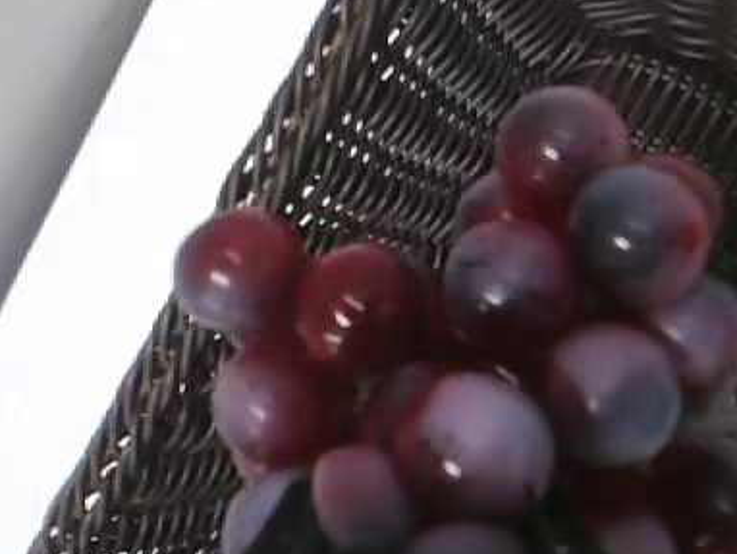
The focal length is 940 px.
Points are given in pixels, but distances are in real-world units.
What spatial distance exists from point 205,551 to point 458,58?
185mm

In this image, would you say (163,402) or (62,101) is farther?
(62,101)

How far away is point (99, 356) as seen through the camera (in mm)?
398

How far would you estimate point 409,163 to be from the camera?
1.009 ft

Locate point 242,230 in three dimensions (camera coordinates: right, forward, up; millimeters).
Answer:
(-18, 136, 7)

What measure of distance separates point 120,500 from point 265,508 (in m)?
0.190

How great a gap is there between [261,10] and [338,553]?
302mm

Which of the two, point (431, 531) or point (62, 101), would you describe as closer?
point (431, 531)

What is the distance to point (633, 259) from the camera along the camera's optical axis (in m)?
0.122

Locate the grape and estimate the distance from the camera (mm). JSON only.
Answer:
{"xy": [496, 390], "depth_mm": 108}

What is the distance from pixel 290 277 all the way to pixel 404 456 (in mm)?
38

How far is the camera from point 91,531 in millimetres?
289

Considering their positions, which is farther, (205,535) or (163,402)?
(205,535)

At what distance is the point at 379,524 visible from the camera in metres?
0.102

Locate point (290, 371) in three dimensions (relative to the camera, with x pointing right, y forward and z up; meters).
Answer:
(-0.010, 0.127, -0.013)

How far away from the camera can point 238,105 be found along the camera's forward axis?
0.373 metres

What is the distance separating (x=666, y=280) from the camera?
0.402ft

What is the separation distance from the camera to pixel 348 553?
0.101 metres
